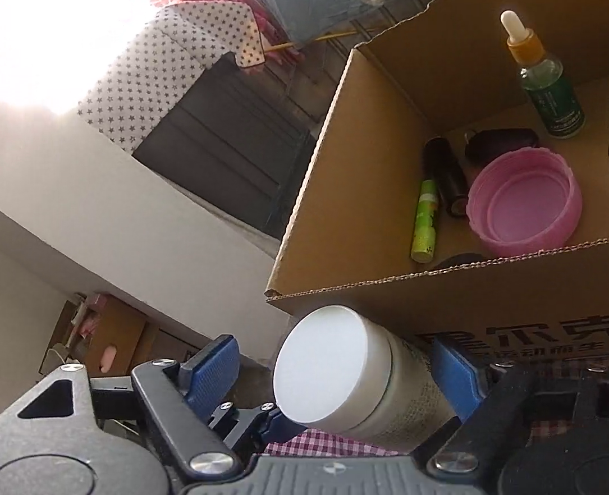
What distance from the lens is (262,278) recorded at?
1.127 meters

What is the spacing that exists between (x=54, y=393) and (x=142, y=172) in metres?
0.947

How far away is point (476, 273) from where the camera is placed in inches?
4.98

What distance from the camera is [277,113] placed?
1334 millimetres

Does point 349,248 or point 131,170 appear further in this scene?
point 131,170

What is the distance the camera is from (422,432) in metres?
0.148

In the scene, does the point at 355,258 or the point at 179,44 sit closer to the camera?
the point at 355,258

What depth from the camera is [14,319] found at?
1163 millimetres

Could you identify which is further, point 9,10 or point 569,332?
point 9,10

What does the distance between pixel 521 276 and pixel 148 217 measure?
3.029ft

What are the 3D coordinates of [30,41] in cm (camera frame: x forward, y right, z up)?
(127.7, -112.4, 81.5)

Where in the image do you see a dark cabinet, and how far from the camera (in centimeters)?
(227, 140), 118.9 centimeters

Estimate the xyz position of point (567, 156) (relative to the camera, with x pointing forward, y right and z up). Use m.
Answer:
(0.236, 0.174, 0.061)

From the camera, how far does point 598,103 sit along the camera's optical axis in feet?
0.755

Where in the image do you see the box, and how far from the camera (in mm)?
(535, 308), 136 mm

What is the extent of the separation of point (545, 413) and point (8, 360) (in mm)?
1526

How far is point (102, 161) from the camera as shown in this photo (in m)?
0.866

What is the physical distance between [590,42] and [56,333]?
148.8 cm

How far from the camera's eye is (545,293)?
0.411 ft

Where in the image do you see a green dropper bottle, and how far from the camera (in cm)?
[548, 86], 22.0 cm

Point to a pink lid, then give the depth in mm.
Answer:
(524, 202), 244 mm
